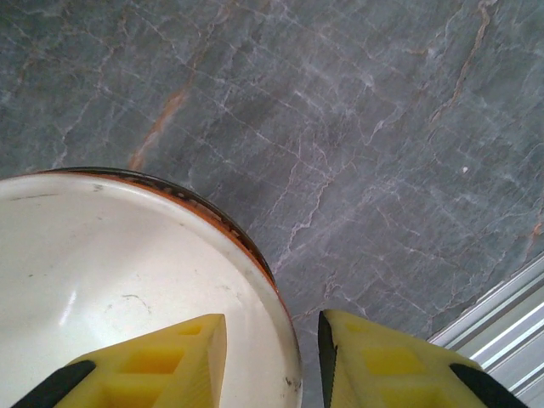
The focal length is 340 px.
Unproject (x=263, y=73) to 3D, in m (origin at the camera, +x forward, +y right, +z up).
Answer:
(0.154, -0.002, 0.061)

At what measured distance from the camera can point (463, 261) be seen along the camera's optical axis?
0.193 metres

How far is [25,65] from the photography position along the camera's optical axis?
137 mm

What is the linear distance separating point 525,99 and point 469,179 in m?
0.051

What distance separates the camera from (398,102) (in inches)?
6.59

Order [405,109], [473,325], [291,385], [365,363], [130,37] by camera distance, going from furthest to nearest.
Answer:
[473,325], [405,109], [130,37], [291,385], [365,363]

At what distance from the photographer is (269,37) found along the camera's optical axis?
0.496 ft

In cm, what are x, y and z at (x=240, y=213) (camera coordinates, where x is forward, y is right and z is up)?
(16.5, -1.3, -0.4)

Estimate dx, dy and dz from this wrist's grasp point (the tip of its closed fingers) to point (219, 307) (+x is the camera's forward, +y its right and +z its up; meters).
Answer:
(0.012, -0.016, 0.002)

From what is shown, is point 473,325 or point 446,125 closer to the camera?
point 446,125

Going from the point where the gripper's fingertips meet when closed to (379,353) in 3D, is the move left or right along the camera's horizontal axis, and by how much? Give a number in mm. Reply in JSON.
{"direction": "right", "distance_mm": 22}

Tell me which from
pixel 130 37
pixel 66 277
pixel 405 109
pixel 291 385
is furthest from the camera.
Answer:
pixel 405 109

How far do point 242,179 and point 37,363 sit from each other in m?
0.105

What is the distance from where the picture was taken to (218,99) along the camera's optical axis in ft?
0.501

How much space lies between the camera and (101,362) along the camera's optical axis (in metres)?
0.065

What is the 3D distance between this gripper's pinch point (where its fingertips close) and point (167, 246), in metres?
0.040

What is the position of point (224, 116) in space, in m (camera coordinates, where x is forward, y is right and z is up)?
(0.155, -0.020, 0.041)

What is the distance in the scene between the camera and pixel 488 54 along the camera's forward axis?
0.170m

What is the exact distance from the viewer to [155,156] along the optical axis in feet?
0.503

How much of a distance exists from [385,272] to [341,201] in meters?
0.050

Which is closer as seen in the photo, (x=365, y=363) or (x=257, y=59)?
(x=365, y=363)

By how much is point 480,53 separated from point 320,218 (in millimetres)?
118

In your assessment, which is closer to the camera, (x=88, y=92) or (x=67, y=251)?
(x=67, y=251)

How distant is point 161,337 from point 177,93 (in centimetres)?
11.0

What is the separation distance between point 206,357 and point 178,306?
44 millimetres

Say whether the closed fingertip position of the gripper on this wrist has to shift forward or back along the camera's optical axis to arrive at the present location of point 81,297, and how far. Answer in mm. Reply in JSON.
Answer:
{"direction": "forward", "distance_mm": 18}

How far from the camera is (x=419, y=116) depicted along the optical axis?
171mm
